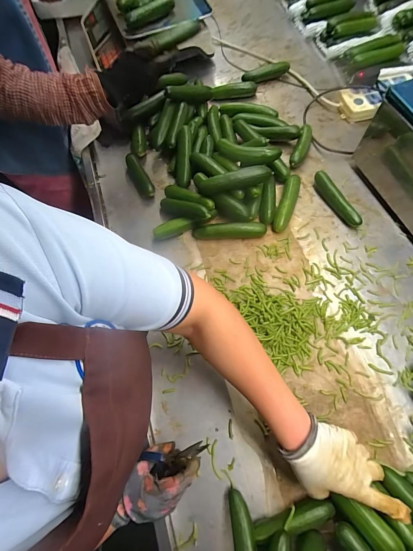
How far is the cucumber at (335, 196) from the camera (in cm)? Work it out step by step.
Edges: (315, 173), (357, 228)
True size ≈ 14.4 cm
Apparent size = √((357 − 315)² + (228 − 173)²) = 69 px
Focal length ≈ 270 px
Distance = focal length × true size ÷ apparent size = 270 × 14.4 ÷ 69 = 56.3 cm
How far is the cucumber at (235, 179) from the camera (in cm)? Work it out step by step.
Edges: (198, 191), (271, 171)
True size ≈ 14.9 cm
Apparent size = √((271 − 198)² + (191 − 171)²) = 76 px
Distance = focal length × true size ÷ apparent size = 270 × 14.9 ÷ 76 = 52.9 cm
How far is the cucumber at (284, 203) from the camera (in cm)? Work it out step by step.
Edges: (296, 174), (278, 233)
True size ≈ 12.8 cm
Apparent size = √((296 − 278)² + (233 − 174)²) = 62 px
Distance = focal length × true size ÷ apparent size = 270 × 12.8 ÷ 62 = 55.7 cm
